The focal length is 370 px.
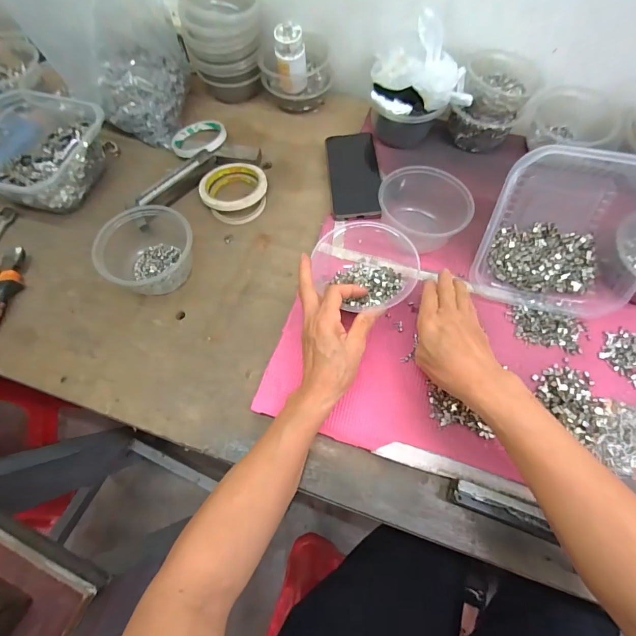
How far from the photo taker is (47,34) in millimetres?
475

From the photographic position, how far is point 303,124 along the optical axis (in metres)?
0.611

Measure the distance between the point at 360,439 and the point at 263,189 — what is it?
1.202ft

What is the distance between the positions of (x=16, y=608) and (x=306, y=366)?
360mm

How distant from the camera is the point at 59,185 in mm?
514

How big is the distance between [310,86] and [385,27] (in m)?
0.134

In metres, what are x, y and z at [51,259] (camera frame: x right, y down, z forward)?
(-0.361, -0.080, 0.500)

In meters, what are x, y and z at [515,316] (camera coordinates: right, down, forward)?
(0.239, -0.002, 0.447)

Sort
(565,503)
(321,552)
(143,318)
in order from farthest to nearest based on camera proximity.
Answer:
(321,552) > (143,318) > (565,503)

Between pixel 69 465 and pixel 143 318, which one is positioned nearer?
pixel 143 318

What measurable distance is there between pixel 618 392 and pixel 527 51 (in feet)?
1.551

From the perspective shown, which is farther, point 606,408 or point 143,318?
point 143,318

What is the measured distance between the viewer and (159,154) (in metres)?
0.591

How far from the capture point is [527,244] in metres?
0.461

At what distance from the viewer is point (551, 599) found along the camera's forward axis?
1.491 feet

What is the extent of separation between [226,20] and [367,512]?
2.235 ft

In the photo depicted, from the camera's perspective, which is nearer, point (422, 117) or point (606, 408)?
point (606, 408)

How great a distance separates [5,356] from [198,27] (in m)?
0.519

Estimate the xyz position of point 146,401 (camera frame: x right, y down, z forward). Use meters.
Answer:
(-0.196, 0.096, 0.422)

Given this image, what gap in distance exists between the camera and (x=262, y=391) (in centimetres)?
41.6

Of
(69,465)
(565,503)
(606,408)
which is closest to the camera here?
(565,503)

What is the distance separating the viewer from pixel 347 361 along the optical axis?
373 millimetres

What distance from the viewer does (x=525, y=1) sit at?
478mm
